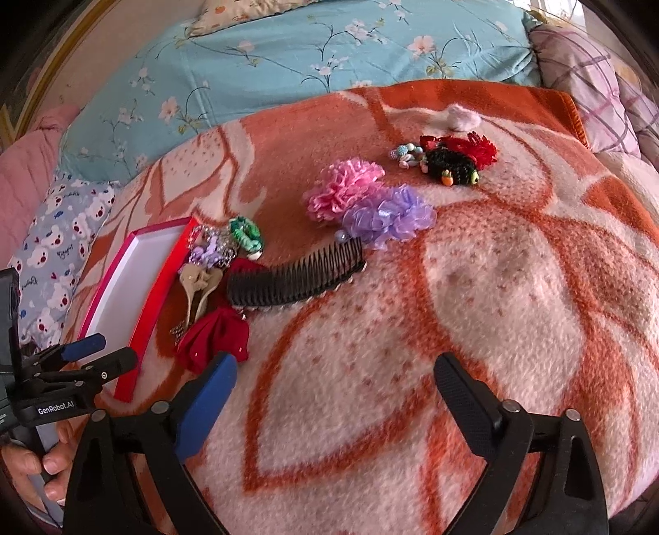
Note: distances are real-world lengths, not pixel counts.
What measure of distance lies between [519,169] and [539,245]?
13.2cm

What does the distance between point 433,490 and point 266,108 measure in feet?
2.104

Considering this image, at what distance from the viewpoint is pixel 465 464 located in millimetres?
102

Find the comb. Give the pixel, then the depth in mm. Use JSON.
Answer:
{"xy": [296, 280], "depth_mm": 223}

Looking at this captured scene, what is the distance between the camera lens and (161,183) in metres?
0.476

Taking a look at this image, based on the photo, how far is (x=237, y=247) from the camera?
0.309 meters

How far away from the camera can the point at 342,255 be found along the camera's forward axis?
8.45 inches

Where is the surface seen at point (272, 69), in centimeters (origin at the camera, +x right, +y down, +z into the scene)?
(-12.9, -44.4, 37.8)

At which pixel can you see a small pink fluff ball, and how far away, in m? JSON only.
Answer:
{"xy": [463, 117], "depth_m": 0.279}

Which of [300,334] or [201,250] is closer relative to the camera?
[300,334]

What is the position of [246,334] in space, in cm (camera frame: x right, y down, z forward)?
(-7.5, 4.5, 20.5)

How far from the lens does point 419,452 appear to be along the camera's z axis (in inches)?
4.52

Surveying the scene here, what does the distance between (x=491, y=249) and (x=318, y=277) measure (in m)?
0.156

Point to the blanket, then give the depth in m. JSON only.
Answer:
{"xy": [494, 288], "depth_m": 0.169}

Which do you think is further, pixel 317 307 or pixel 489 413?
pixel 317 307

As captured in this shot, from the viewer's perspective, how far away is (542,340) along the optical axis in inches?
4.91

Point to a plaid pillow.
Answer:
[597, 74]

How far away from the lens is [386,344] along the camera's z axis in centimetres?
17.0

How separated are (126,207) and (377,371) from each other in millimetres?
721

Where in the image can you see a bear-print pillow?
(62, 247)

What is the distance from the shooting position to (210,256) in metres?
0.304

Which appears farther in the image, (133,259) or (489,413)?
(133,259)

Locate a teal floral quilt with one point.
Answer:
[329,49]
